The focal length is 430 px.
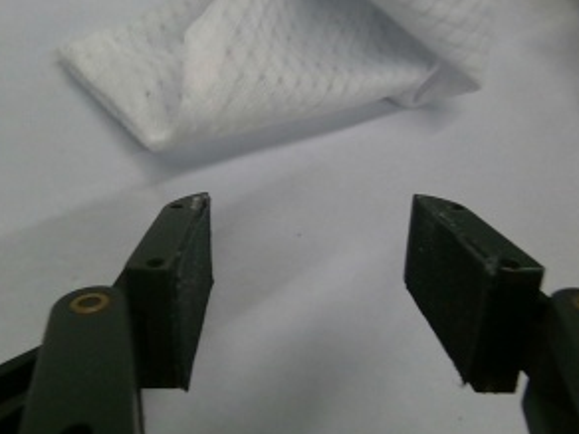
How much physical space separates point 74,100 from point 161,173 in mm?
33

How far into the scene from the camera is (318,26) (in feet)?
0.496

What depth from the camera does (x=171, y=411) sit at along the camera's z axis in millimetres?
103

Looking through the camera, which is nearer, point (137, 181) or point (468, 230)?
point (468, 230)

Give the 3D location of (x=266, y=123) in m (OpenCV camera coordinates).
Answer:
(-0.007, -0.029, 0.136)

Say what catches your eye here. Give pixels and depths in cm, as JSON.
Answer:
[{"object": "cloth", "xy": [264, 58], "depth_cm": 13.2}]

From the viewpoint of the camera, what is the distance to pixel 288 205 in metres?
0.138

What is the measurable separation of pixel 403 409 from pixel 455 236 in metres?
0.071

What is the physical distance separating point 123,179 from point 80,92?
3.0 centimetres

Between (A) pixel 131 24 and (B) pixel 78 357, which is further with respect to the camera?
(A) pixel 131 24

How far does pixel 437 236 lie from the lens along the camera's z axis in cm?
8.7

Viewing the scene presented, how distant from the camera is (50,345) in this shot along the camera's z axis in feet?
0.191

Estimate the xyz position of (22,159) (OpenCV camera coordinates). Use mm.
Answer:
(-71, -15, 111)

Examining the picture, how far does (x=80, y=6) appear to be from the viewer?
0.439 feet

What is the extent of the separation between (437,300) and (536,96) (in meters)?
0.177

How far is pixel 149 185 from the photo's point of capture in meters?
0.122

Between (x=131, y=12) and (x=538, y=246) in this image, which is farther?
(x=538, y=246)

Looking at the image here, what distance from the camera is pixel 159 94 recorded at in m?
0.131
